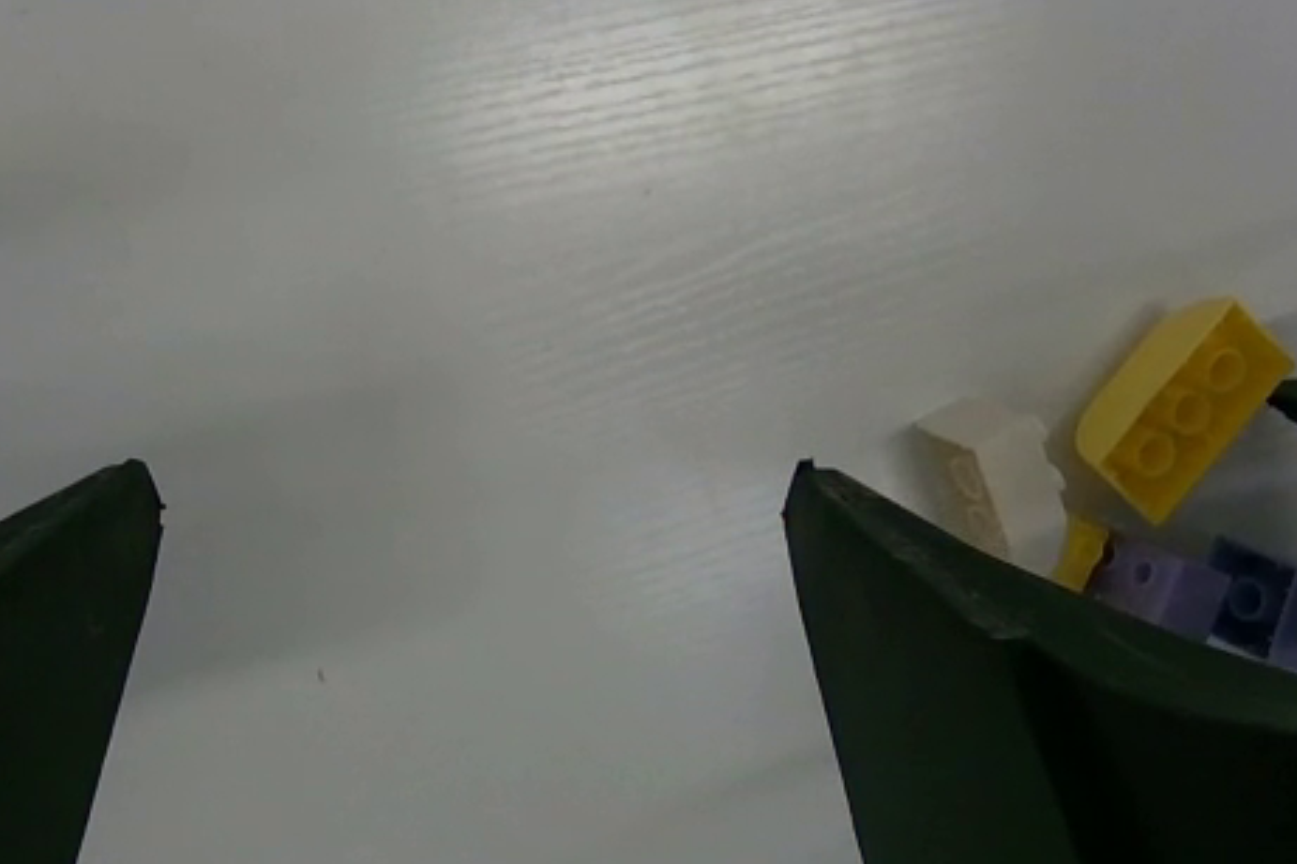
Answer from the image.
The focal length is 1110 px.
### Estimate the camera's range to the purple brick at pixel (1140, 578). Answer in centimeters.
Its depth is about 32.6 centimeters.

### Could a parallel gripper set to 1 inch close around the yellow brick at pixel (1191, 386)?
No

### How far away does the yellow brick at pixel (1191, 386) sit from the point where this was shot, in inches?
The camera is 12.6 inches from the yellow brick at pixel (1191, 386).

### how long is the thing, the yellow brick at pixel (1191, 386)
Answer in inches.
I'd say 2.5 inches.

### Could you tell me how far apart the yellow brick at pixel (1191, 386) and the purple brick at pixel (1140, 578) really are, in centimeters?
The distance is about 5.9 centimeters.

